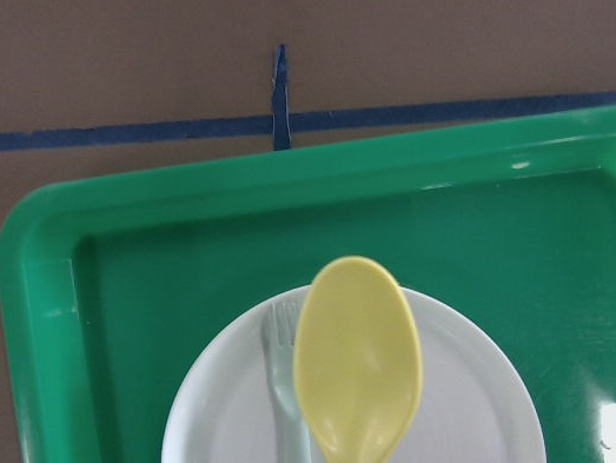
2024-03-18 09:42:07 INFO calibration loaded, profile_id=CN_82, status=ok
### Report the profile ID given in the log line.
The profile ID is CN_82.

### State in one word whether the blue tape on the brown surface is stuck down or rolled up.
Stuck

### Compute the depth of point (x=614, y=210) in camera coordinates. Use cm. Number only.
27.5

### Estimate depth: the white plate at (x=467, y=445). Use cm. Number only.
25.8

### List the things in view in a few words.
Tray, plate, fork, spoon, blue tape

### closer one? point (x=306, y=397) / point (x=84, y=272)
point (x=306, y=397)

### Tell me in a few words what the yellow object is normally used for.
Scooping or eating food

### depth of point (x=193, y=75)
Use cm. Number only.
28.5

